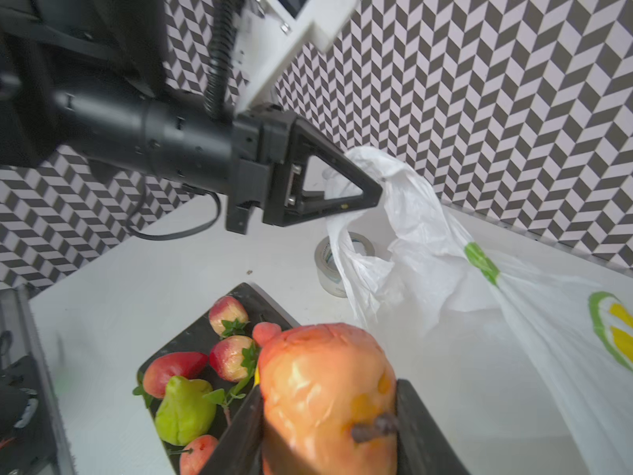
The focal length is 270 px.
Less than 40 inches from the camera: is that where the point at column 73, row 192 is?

yes

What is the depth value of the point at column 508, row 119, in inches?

approx. 16.3 inches

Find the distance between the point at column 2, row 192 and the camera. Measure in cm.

approx. 48.9 centimeters

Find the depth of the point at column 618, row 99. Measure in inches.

approx. 12.9 inches

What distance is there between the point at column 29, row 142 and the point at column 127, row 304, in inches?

approx. 17.0 inches

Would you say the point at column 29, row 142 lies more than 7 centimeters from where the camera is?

yes

